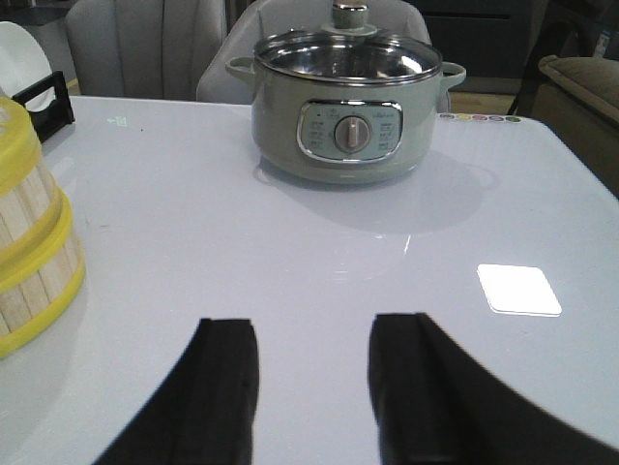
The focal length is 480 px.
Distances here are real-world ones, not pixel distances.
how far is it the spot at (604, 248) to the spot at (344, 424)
36.7 centimetres
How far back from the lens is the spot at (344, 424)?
32.8 centimetres
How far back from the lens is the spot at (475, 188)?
62.0 centimetres
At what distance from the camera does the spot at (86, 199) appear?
56.5 centimetres
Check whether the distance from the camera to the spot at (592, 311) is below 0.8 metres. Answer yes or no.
yes
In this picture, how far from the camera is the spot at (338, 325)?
40.1 centimetres
